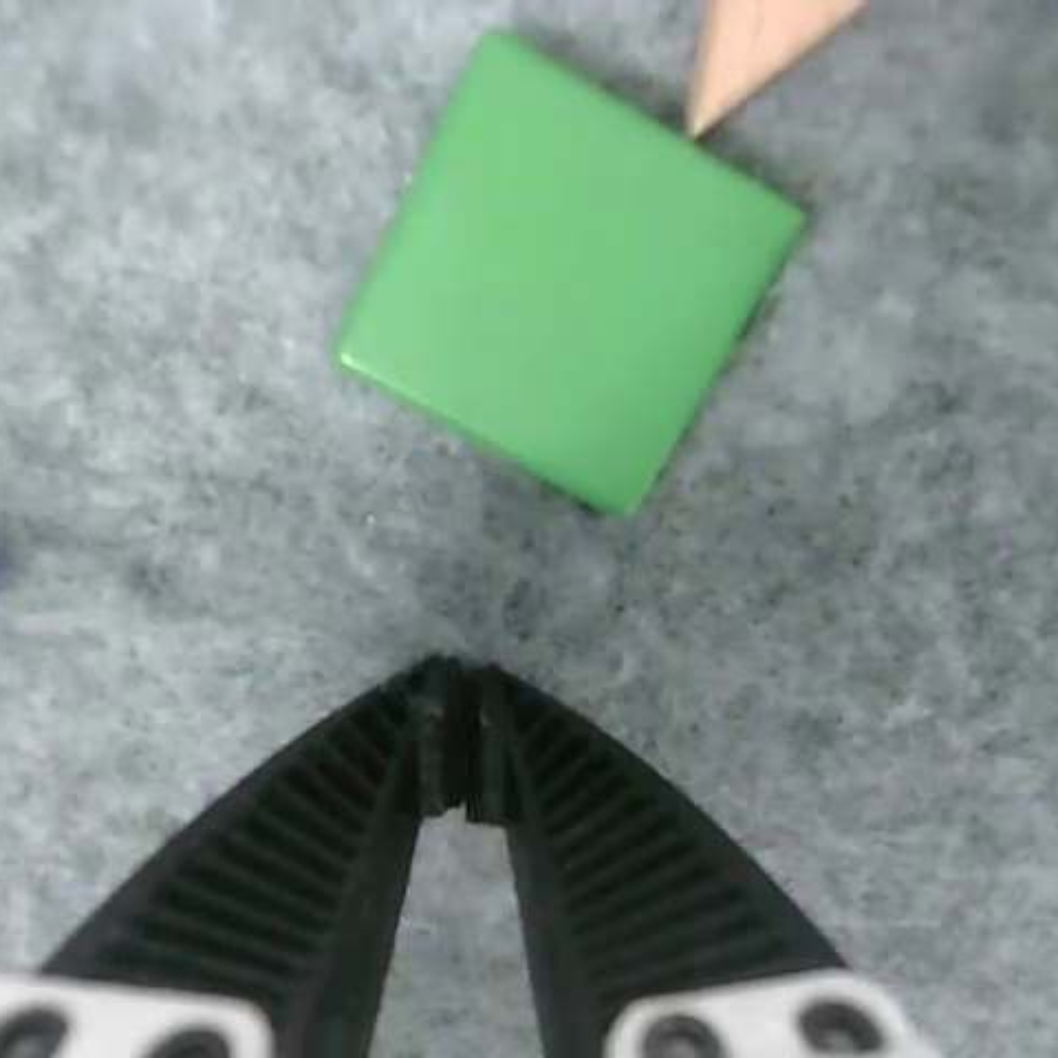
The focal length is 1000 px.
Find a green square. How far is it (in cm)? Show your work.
Pixel: (574, 265)
Endpoints: (468, 437), (650, 119)
Size in the image = sqrt((650 - 468)^2 + (437 - 119)^2) = 366 px
Physical size ≈ 3.4 cm
Depth = focal length * physical size / size in the image = 1000 * 3.4 / 366 = 9.3 cm
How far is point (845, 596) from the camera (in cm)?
11.5
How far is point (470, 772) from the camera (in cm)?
11.1
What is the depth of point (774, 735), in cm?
11.9
